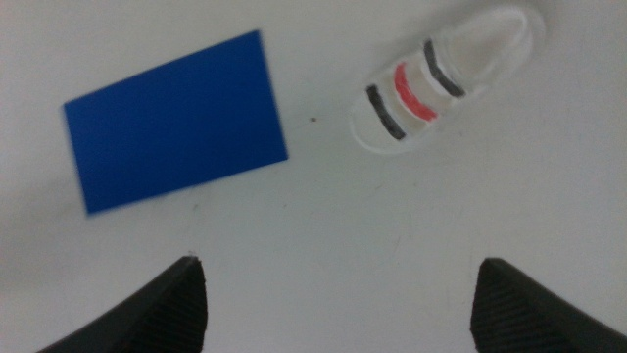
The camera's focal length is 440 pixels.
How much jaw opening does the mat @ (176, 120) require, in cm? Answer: 10.0 cm
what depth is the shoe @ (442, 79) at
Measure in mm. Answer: 246 mm
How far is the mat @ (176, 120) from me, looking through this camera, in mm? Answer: 357 mm
